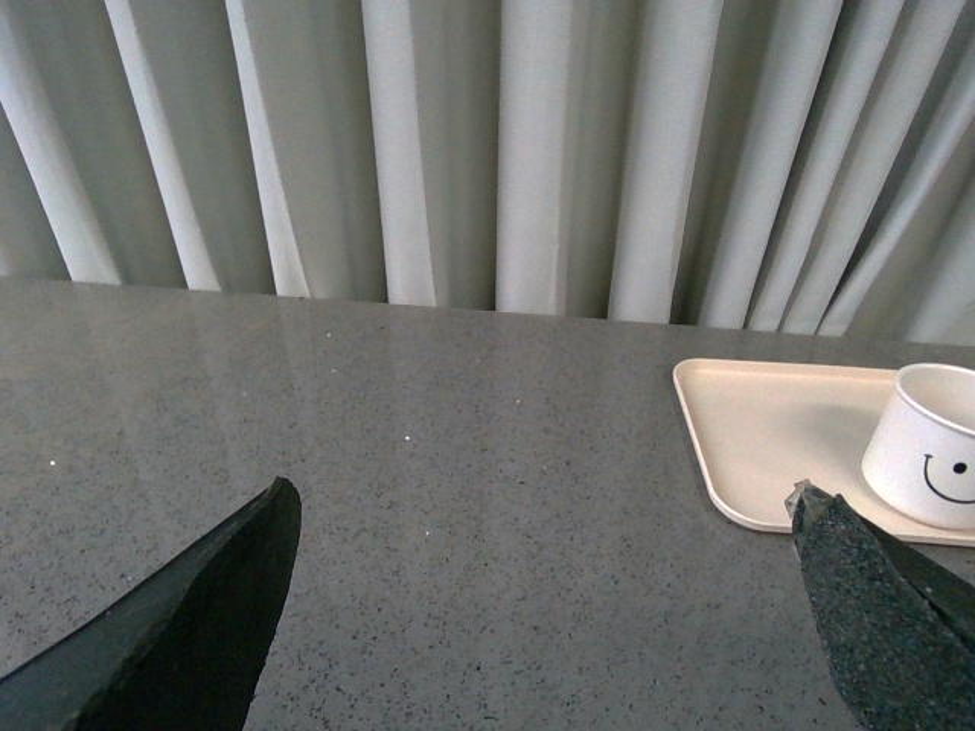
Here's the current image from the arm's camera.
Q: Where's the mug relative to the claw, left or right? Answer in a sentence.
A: In this image, the mug sits on the gripper's right.
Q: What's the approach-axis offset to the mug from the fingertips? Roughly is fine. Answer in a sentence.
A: Along the gripper's pointing direction, the mug lies ahead of the fingertips by 24 cm.
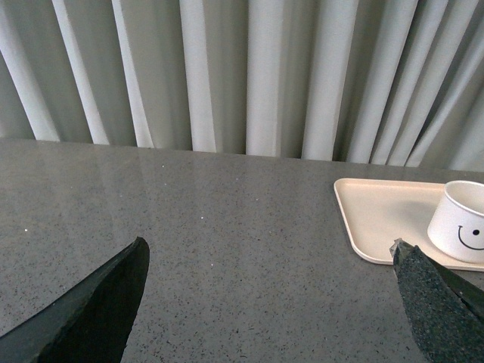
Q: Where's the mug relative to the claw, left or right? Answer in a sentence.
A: In this image, the mug sits on the gripper's right.
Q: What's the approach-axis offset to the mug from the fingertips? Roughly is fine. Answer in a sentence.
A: Along the gripper's pointing direction, the mug lies ahead of the fingertips by 24 cm.
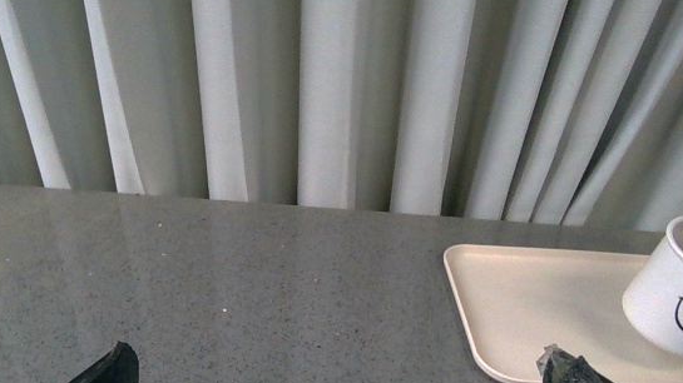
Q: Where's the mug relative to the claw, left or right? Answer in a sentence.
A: In this image, the mug sits on the gripper's right.
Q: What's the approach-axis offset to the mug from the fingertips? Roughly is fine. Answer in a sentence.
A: Along the gripper's pointing direction, the mug lies ahead of the fingertips by 24 cm.
